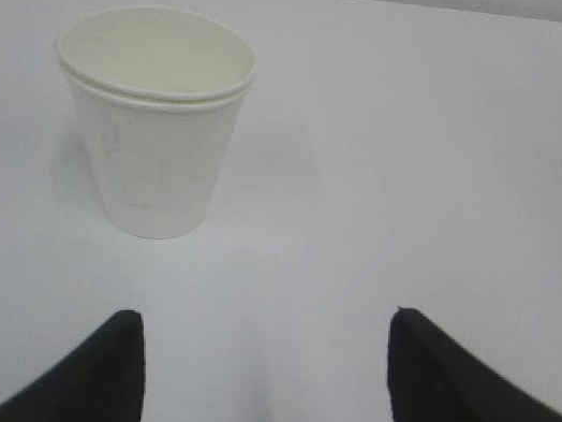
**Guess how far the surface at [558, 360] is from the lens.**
Approximately 24.9 centimetres.

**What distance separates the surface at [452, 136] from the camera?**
Approximately 36.6 centimetres.

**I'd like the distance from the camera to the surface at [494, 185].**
Approximately 33.5 centimetres.

